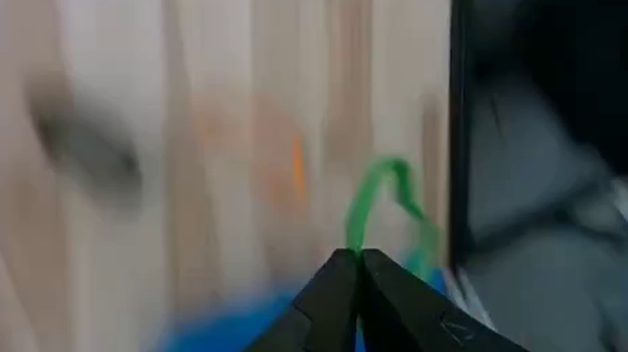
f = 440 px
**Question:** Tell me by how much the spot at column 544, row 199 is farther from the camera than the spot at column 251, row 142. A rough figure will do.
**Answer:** From the viewpoint, the spot at column 544, row 199 is farther than the spot at column 251, row 142 by approximately 11 centimeters.

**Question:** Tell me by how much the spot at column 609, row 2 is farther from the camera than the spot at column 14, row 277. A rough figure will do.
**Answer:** From the viewpoint, the spot at column 609, row 2 is farther than the spot at column 14, row 277 by approximately 17 centimeters.

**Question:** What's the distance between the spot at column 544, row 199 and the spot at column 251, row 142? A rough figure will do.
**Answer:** The estimated distance from the spot at column 251, row 142 to the spot at column 544, row 199 is 25 centimeters.

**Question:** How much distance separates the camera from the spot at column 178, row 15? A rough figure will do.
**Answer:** The spot at column 178, row 15 is at a depth of 23 centimeters.

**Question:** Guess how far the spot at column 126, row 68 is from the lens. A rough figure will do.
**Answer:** The spot at column 126, row 68 sits 22 centimeters from the camera.

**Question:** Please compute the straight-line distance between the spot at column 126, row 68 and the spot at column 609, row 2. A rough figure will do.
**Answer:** As the crow flies, the spot at column 126, row 68 to the spot at column 609, row 2 is 38 centimeters.

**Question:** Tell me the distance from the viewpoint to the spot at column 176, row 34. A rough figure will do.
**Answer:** The scene depth at the spot at column 176, row 34 is 23 centimeters.

